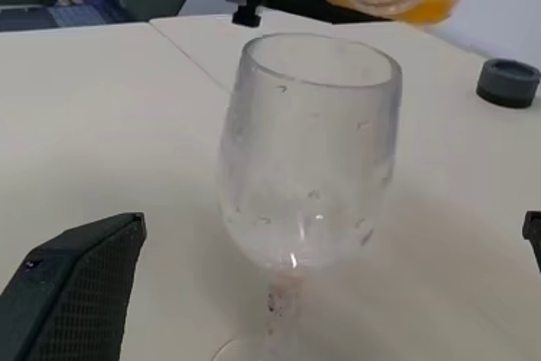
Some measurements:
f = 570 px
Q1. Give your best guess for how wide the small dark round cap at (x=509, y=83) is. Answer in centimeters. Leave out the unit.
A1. 5.9

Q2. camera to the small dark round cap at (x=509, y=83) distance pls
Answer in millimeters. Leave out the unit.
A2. 602

